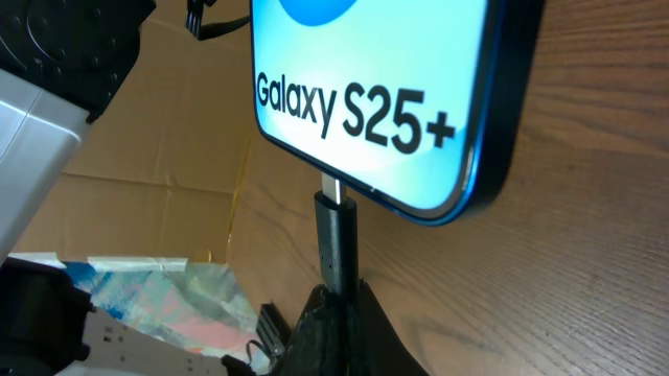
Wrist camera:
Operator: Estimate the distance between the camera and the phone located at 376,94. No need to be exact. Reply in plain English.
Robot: 5 cm or so.
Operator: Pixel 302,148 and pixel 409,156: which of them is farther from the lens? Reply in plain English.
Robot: Pixel 302,148 is further away.
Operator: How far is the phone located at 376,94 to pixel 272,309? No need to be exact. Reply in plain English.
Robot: Just about 68 cm.
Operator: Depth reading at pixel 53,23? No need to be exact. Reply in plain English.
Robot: It's roughly 16 cm from the lens.
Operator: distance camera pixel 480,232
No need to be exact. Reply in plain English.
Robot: It's about 32 cm away.
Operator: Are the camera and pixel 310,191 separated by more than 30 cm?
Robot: yes
